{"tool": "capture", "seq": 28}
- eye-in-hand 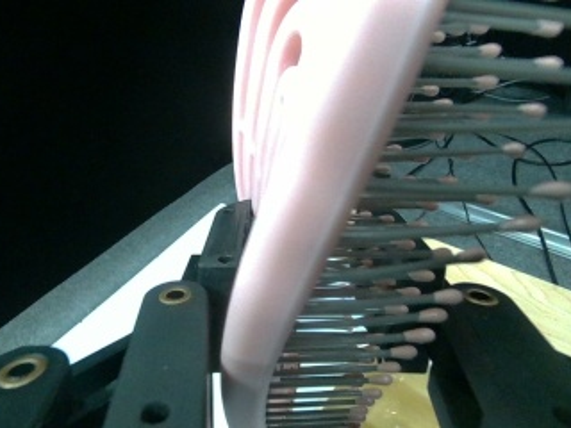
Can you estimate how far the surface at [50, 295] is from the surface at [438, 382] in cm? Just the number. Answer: 155.6
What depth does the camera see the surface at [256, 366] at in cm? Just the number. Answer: 6.1
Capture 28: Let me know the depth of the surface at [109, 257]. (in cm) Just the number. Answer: 142.6
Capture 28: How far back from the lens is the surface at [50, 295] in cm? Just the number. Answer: 133.6
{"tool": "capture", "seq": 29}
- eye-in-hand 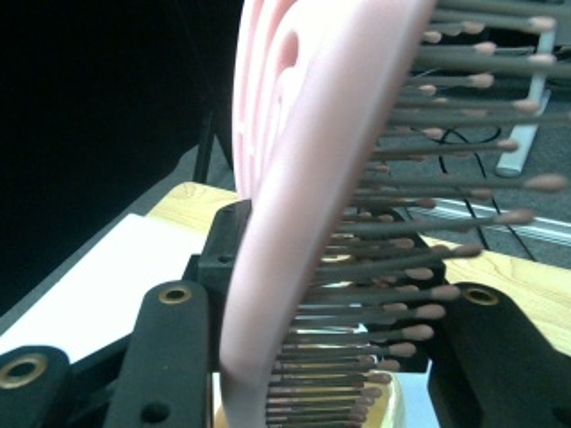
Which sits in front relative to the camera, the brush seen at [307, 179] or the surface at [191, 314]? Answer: brush seen at [307, 179]
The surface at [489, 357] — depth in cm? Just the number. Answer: 6.0
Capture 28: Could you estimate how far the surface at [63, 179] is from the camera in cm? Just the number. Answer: 113.1
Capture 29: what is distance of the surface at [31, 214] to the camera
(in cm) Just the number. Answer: 113.5
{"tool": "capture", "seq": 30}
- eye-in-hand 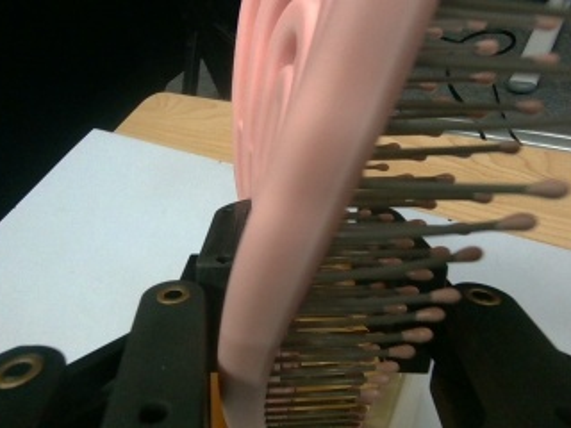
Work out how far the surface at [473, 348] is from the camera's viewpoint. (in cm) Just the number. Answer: 6.3
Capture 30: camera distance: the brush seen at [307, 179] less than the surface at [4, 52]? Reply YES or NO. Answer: YES.
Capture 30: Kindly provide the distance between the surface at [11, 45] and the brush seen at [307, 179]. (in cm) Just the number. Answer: 124.7
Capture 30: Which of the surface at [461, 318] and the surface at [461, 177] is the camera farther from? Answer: surface at [461, 177]
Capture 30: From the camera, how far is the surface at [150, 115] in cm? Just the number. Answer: 47.0
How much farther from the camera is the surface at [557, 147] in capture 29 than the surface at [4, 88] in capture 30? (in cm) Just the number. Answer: 32.5
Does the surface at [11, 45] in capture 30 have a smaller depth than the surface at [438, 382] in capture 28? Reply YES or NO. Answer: NO.
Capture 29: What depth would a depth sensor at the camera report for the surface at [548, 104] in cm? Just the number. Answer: 147.9
